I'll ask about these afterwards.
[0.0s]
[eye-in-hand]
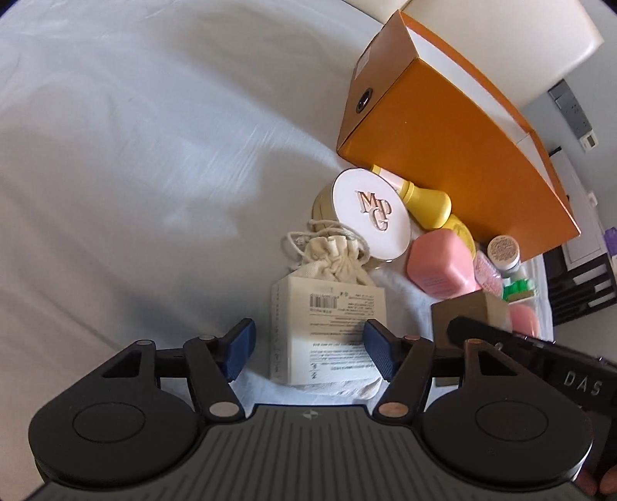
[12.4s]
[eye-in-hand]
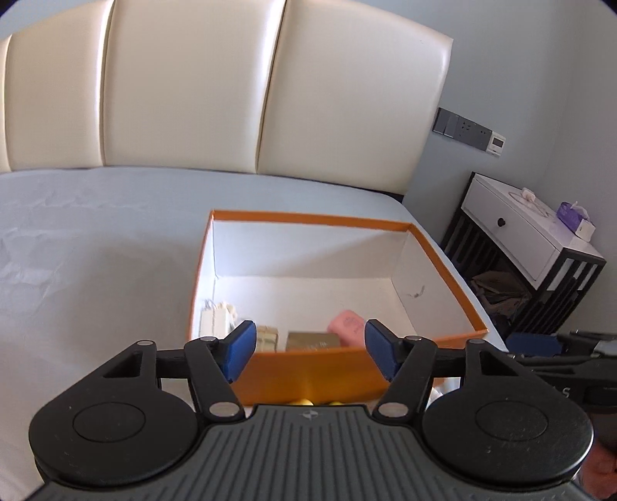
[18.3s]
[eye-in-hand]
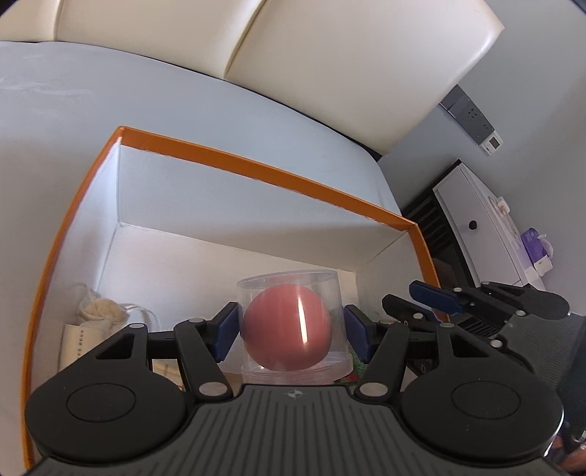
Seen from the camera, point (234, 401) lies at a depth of 2.2 inches.
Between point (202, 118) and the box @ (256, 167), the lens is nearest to the box @ (256, 167).
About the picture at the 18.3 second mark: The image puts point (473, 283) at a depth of 25.7 inches.
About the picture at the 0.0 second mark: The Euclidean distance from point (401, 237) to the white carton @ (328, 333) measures 3.7 inches.
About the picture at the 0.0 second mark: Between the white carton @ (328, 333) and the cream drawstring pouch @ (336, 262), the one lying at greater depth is the cream drawstring pouch.
